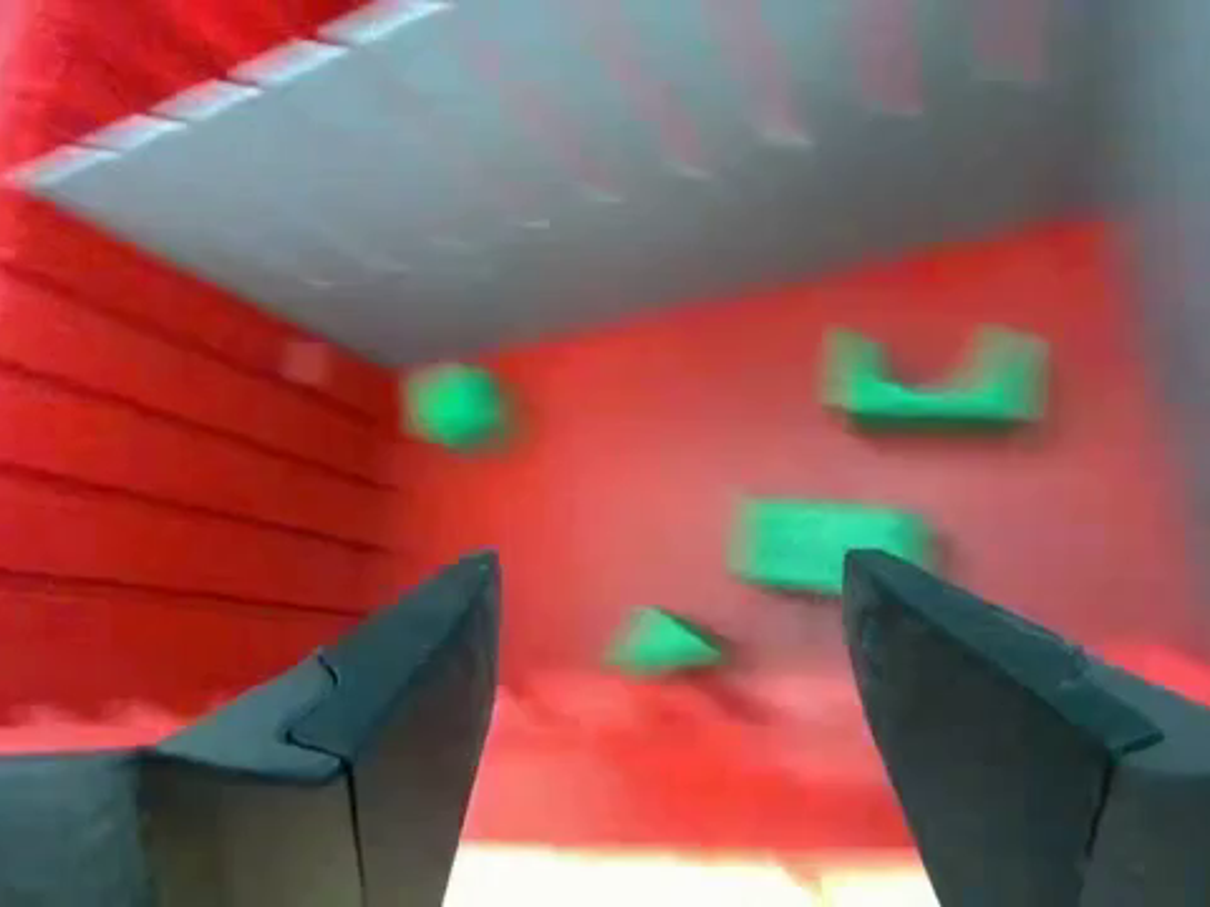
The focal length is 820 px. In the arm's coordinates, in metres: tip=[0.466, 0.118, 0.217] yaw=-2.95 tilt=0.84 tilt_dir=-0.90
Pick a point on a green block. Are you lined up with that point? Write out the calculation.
Green block: pixel (797, 532)
Going straight down, the gripper lands at: (920, 700)
Error right in the picture ≈ -0.032 m
Error up in the picture ≈ 0.057 m
Picture right, in the arm's axes = (cos(yaw), sin(yaw)) = (cos(-2.95), sin(-2.95)) = (-0.982, -0.190)
Picture up, in the arm's axes = (-sin(yaw), cos(yaw)) = (0.190, -0.982)
Move = error right · picture right + error up · picture up = -0.032 · (-0.982, -0.190) + 0.057 · (0.190, -0.982) = (0.042, -0.050) m
New position = tip + move = (0.466, 0.118) + (0.042, -0.050) = (0.508, 0.068) m
Distance to move = √(0.042² + (-0.050)²) = 0.065 m
Lined up (within 0.02 m)? 0.065 ≥ 0.02, so no
